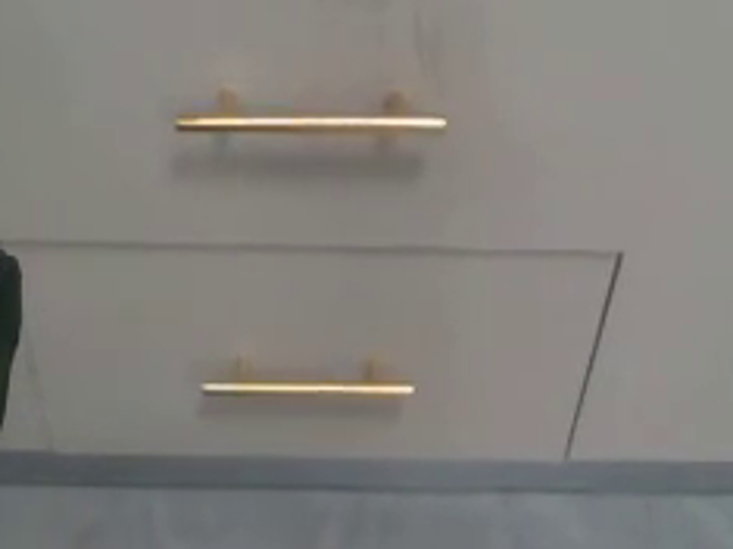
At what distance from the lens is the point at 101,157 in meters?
0.61

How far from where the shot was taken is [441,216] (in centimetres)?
65.1

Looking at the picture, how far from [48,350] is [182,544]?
203 mm

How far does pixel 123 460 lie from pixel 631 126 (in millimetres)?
499

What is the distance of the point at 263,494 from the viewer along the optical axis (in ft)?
2.77

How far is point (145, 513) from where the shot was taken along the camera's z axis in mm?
828

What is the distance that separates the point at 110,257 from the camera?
25.93 inches

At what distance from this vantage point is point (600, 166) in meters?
0.63

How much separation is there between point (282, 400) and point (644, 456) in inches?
11.94

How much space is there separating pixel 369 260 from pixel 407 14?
0.18 meters

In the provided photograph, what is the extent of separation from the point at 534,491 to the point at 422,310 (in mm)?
242

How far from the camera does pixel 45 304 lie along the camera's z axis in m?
0.69

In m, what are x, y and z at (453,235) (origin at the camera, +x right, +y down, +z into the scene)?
(0.056, -0.024, 0.662)

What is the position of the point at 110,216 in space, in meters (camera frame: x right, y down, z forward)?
(-0.160, -0.036, 0.637)

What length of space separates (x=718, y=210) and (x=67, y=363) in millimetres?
457

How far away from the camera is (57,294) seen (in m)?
0.68

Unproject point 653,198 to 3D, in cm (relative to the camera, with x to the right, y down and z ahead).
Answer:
(18.1, -4.8, 65.0)

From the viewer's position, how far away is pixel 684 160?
630 mm
